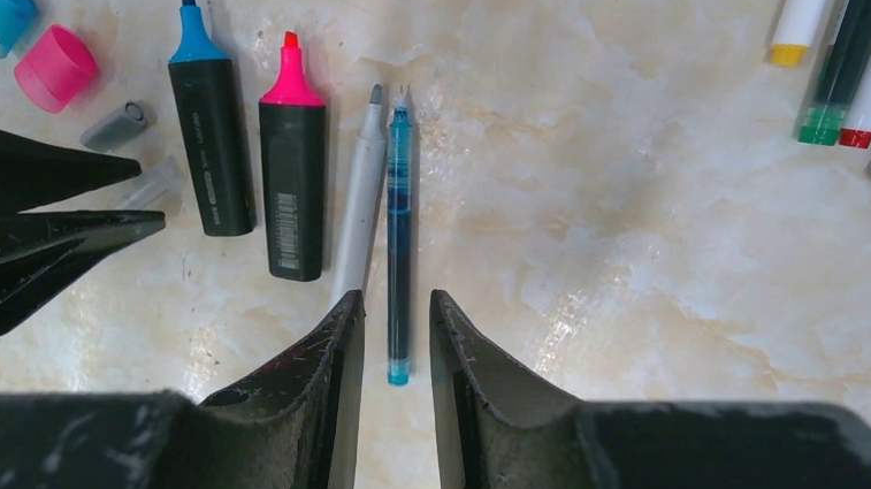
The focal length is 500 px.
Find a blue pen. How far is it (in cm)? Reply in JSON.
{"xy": [398, 146], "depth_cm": 19.0}
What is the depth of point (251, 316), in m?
0.238
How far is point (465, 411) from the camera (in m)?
0.079
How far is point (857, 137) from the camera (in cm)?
14.8
